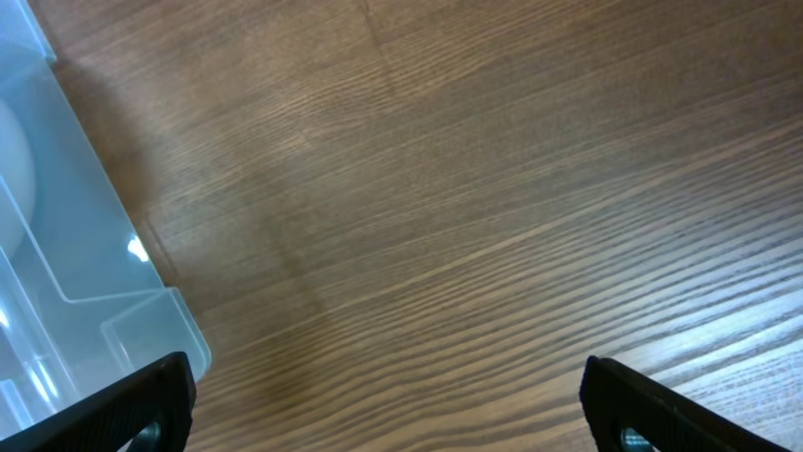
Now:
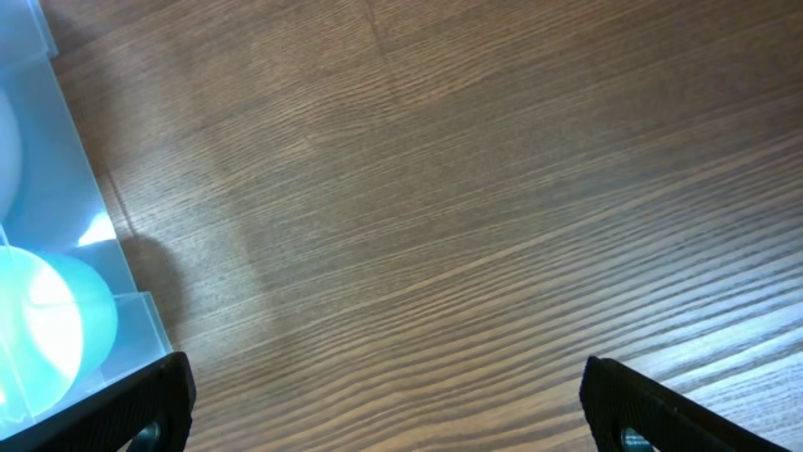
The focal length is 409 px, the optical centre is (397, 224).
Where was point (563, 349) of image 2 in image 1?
[565, 340]
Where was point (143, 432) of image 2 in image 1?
on the gripper
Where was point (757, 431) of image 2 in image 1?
[760, 419]
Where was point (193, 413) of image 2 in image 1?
[194, 411]
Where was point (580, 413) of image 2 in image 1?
[580, 407]
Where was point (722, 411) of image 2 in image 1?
[725, 399]
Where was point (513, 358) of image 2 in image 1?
[514, 349]
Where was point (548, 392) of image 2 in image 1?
[550, 383]
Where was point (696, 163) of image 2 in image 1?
[697, 150]
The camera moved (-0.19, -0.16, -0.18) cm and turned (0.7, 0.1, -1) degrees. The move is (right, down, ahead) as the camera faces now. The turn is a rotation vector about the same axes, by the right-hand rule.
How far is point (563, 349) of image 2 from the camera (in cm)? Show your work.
Match in image 1: (565, 340)
Lens distortion: small
Without the rotation = (565, 340) rotated by (-0.7, -0.1, 1) degrees = (563, 348)
Shift in y = 348 - 349 = -1 px, too small to triangulate
Estimated depth ≈ 29.4 cm
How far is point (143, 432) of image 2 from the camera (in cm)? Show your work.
Match in image 1: it moves with the camera, so can't triangulate
Estimated depth ≈ 7.9 cm
